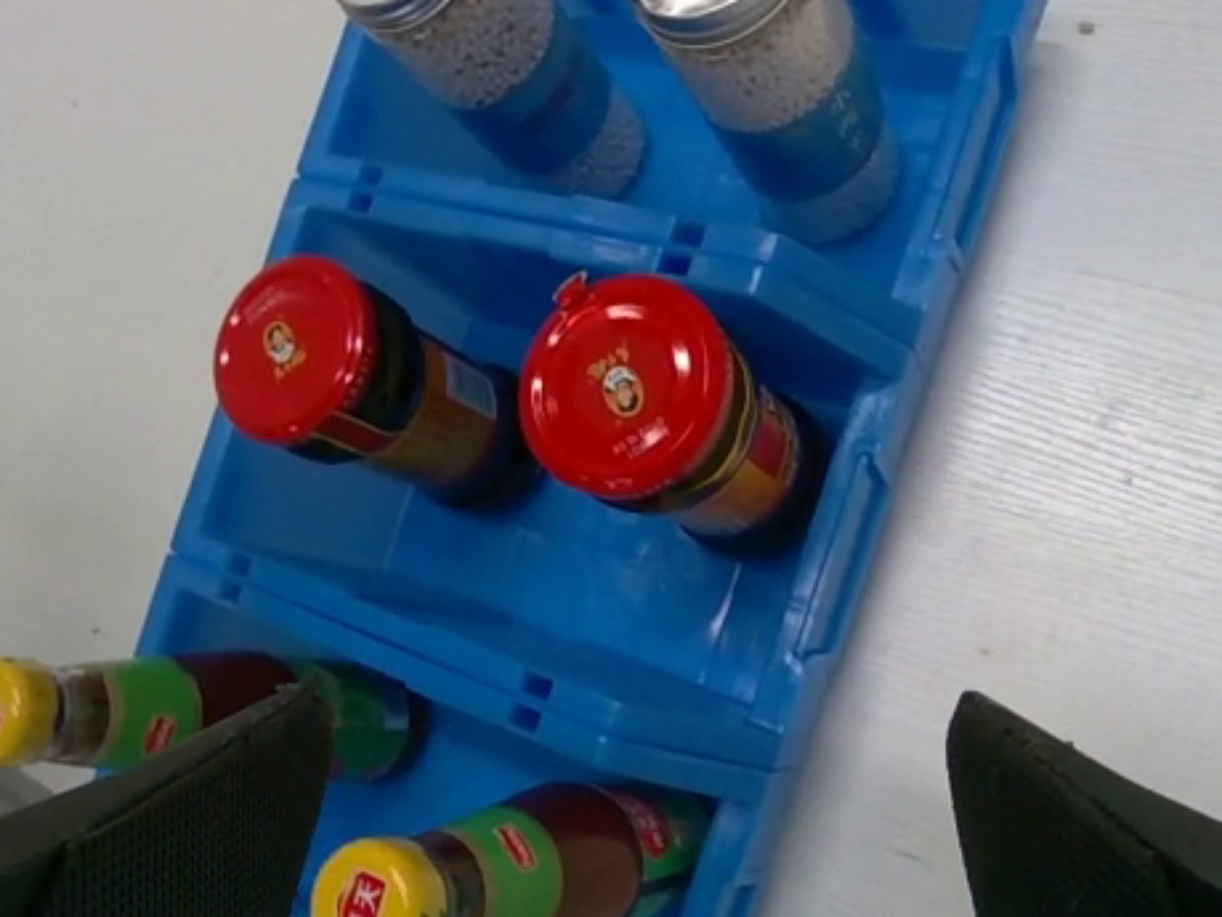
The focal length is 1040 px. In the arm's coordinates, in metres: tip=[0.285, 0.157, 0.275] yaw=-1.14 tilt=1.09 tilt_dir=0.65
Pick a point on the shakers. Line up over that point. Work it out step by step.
Shakers: at (761, 33)
Going straight down, the gripper lands at: (935, 744)
Offset right in the image ≈ -0.021 m
Offset up in the image ≈ 0.202 m
Image right, in the arm's axes = (cos(yaw), sin(yaw)) = (cos(-1.14), sin(-1.14)) = (0.418, -0.909)
Image up, in the arm's axes = (-sin(yaw), cos(yaw)) = (0.909, 0.418)
Move = offset right * image right + offset up * image up = -0.021 * (0.418, -0.909) + 0.202 * (0.909, 0.418) = (0.175, 0.104) m
Goal = tip + move = (0.285, 0.157) + (0.175, 0.104) = (0.460, 0.261) m
Distance to move = sqrt(0.175^2 + 0.104^2) = 0.204 m
Lined up to begin with (within 0.02 m)? 0.204 >= 0.02, so no
